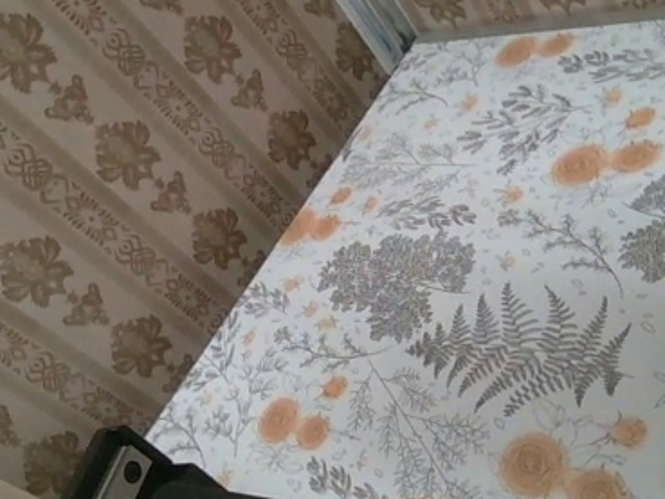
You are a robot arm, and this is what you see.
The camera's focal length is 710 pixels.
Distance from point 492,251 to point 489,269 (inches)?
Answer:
From point 489,269 to point 492,251 it is 0.7 inches.
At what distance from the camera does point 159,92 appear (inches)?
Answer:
The distance from the camera to point 159,92 comes out to 27.3 inches.
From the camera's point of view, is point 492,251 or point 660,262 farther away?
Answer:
Of point 660,262 and point 492,251, the one with the larger depth is point 492,251.
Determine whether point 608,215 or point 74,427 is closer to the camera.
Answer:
Out of point 608,215 and point 74,427, closest to the camera is point 608,215.
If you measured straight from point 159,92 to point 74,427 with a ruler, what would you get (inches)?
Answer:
Point 159,92 and point 74,427 are 13.6 inches apart.
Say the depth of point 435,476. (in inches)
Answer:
The z-distance from the camera to point 435,476 is 17.8 inches.
